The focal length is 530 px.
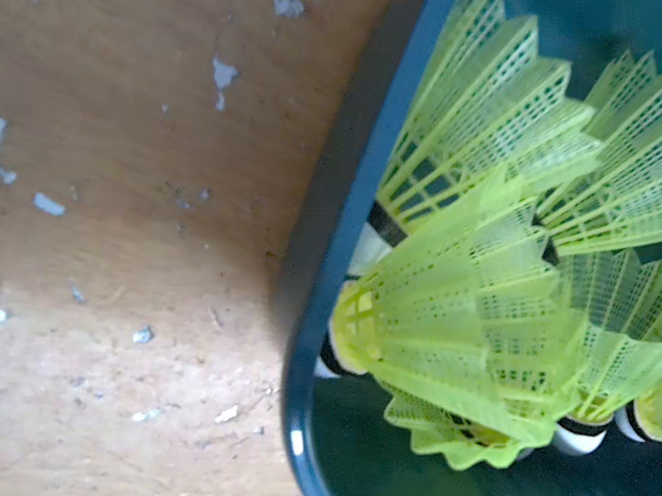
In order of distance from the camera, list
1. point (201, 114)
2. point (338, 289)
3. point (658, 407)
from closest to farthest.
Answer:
point (338, 289), point (201, 114), point (658, 407)

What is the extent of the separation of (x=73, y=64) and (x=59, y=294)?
2.22 inches

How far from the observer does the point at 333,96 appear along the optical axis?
0.558 ft

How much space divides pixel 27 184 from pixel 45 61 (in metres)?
0.029

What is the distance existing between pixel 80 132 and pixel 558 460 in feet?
0.638

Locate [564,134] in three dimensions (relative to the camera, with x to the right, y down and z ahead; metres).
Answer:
(0.069, -0.031, 0.150)

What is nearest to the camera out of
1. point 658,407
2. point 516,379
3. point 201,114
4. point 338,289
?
point 338,289

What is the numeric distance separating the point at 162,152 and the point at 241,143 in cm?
2.1

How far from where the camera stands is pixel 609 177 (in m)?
0.160

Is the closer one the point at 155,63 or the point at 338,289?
the point at 338,289

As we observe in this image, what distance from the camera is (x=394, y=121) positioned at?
10.6cm

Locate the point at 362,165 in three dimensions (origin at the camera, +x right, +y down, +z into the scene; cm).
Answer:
(0.7, -1.5, 10.7)

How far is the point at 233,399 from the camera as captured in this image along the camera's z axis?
0.597ft

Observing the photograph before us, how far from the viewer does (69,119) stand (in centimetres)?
15.2

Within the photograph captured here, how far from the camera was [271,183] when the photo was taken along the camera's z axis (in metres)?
0.170

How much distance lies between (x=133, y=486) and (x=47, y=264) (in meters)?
0.071

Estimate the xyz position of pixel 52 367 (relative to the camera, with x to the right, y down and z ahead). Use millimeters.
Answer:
(-76, 32, 163)

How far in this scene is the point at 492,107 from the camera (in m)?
0.143

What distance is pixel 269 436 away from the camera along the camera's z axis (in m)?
0.189

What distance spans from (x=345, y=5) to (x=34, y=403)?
139 millimetres

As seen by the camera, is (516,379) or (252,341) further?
(252,341)

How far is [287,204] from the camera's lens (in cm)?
17.3

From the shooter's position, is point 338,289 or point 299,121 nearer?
point 338,289
